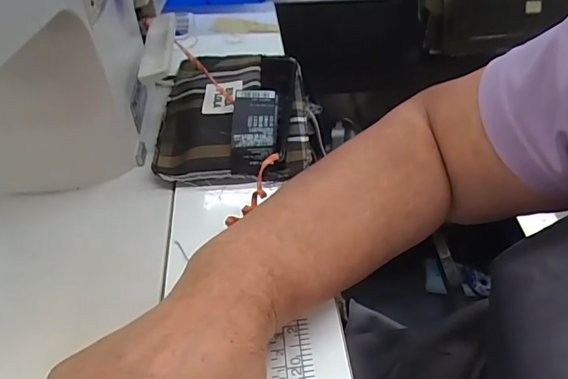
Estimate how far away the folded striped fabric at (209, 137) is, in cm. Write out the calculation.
Endpoints: (153, 159), (314, 159)
Physical size ~ 15.0 cm
Apparent size = 314 - 153 = 161 px
Focal length ~ 440 px
Distance from the camera = focal length * physical size / apparent size = 440 * 15.0 / 161 = 41.0 cm
